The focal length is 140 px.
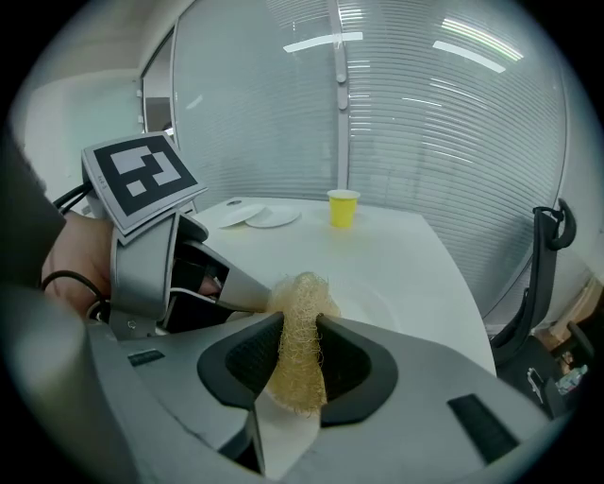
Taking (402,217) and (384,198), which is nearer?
(402,217)

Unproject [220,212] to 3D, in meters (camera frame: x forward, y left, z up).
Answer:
(0.463, 0.291, 0.104)

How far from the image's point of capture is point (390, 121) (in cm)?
31.9

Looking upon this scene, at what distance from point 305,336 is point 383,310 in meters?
0.11

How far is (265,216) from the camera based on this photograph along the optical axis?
0.38m

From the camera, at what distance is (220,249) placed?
263mm

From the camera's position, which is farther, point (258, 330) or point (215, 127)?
point (215, 127)

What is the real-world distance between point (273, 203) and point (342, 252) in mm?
344

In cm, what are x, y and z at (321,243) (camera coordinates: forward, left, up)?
(26.4, -3.7, -0.4)

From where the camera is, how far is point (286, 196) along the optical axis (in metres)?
0.60

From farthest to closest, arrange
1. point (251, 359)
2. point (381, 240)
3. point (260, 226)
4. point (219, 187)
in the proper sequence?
point (219, 187) > point (260, 226) > point (381, 240) > point (251, 359)

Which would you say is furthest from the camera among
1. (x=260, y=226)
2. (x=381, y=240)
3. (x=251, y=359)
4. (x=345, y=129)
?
(x=345, y=129)

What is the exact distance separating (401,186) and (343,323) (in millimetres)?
512

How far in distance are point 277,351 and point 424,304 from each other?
17.7 cm

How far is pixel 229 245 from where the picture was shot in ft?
0.90

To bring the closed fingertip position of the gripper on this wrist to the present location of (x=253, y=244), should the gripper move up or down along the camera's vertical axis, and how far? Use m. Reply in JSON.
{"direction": "up", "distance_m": 0.047}

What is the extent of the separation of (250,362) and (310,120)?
23.53 inches

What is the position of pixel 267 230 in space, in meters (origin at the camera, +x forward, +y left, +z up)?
(0.317, 0.078, 0.025)

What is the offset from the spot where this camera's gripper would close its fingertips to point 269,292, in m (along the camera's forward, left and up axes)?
(0.021, 0.023, 0.005)

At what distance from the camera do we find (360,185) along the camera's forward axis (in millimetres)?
467

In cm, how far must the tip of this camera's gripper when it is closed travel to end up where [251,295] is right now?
3.5

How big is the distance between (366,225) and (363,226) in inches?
0.42

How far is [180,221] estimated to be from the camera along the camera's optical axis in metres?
0.07

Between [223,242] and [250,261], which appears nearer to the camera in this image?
[250,261]

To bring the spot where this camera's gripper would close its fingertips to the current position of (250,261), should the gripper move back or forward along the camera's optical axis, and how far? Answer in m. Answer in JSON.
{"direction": "forward", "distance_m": 0.122}

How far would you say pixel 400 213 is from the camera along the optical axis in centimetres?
38.2

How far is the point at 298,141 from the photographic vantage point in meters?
0.46
